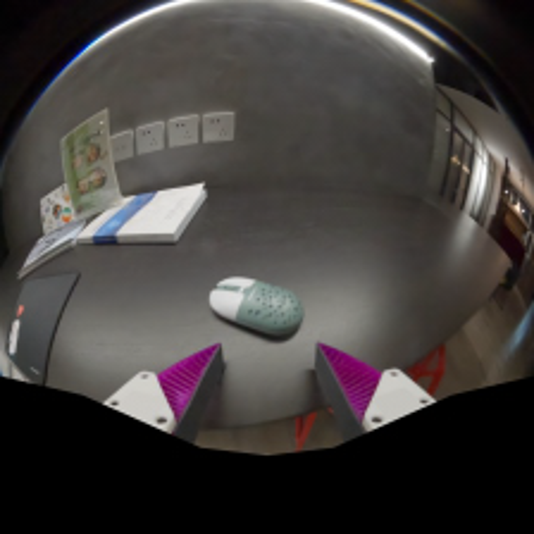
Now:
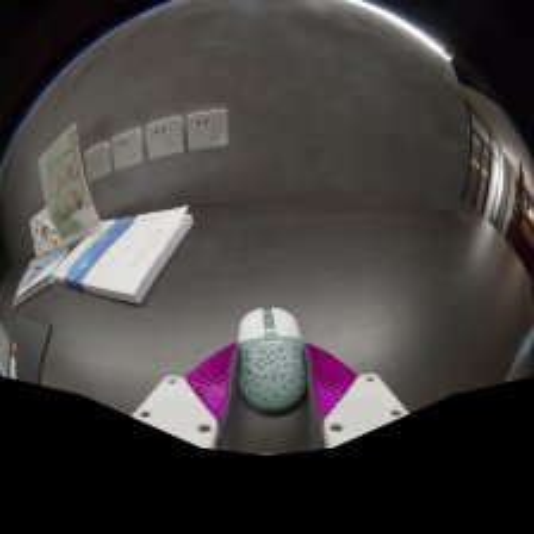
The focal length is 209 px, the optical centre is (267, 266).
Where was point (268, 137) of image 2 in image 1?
[264, 135]
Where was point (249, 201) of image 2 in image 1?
[247, 184]
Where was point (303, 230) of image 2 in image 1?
[291, 202]
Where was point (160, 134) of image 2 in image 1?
[180, 128]
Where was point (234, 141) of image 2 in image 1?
[239, 137]
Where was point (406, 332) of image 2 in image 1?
[370, 256]
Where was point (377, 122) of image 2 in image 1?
[349, 124]
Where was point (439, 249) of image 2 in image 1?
[400, 218]
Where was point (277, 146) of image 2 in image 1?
[271, 142]
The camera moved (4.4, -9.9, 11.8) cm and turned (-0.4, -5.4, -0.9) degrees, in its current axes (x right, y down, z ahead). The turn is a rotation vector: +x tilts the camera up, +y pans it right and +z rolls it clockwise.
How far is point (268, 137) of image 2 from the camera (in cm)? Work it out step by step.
Match in image 1: (264, 135)
Lens distortion: too large to triangulate
Depth ~ 39.7 cm
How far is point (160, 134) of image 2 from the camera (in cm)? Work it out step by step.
Match in image 1: (180, 128)
Lens distortion: too large to triangulate
Depth ~ 34.7 cm
